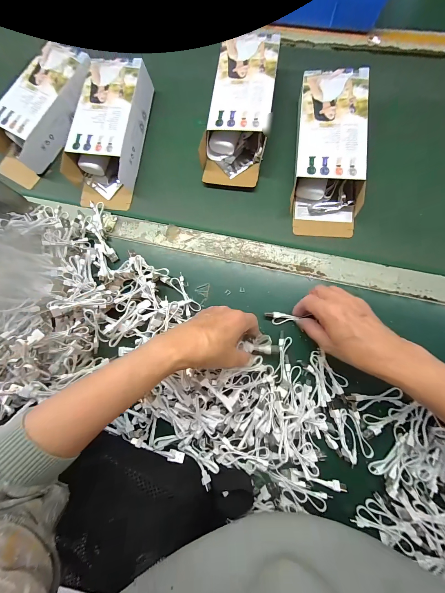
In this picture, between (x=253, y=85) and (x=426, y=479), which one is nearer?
(x=426, y=479)

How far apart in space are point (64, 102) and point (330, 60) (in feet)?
1.587

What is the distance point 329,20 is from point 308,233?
39.5 centimetres

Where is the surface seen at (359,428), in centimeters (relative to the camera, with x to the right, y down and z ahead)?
(18.2, 17.6, 31.0)

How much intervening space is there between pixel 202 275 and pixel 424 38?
593mm

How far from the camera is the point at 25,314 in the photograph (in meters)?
0.321

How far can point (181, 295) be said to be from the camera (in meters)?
0.358

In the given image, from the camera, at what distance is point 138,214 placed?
1.343 feet

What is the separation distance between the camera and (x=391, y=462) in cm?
29.8

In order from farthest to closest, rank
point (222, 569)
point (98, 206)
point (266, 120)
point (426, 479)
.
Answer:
point (98, 206), point (266, 120), point (426, 479), point (222, 569)

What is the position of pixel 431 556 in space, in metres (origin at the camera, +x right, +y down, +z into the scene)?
(0.247, 0.307, 0.276)

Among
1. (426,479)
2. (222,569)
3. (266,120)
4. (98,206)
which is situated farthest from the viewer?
(98,206)

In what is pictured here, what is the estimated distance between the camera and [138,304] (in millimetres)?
353

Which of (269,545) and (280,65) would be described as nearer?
(269,545)

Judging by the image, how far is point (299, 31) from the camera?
0.441 metres

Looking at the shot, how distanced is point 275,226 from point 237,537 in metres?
0.397

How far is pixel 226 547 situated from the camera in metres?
0.226

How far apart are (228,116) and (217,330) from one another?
1.125 feet

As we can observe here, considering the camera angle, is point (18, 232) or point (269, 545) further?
point (18, 232)

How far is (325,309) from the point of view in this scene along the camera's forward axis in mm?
276

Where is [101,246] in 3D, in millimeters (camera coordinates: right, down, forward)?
(-196, -82, 378)

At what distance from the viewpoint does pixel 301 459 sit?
0.964 feet

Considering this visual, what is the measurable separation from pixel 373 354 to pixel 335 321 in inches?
1.90
